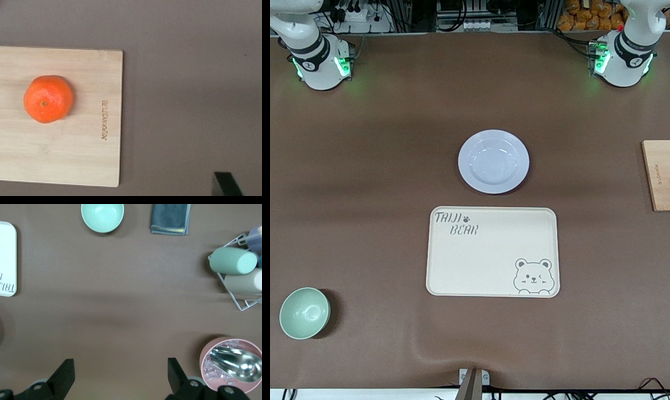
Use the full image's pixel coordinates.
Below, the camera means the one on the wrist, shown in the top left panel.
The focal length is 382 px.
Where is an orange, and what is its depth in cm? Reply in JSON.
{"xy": [48, 99], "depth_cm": 57.5}
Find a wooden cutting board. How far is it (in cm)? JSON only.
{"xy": [24, 115], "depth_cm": 64.2}
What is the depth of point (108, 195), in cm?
66.9
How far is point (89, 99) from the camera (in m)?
0.632
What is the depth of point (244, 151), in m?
0.646
